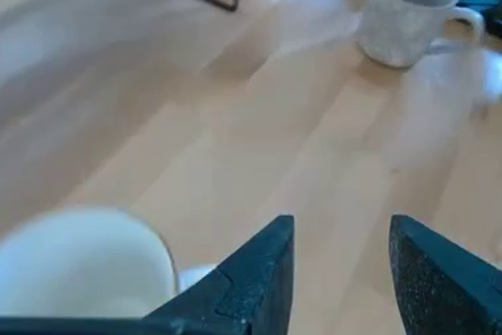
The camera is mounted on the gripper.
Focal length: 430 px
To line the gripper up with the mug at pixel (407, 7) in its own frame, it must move 5.0 cm up.
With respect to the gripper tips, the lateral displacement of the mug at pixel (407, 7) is 10.3 cm to the right.
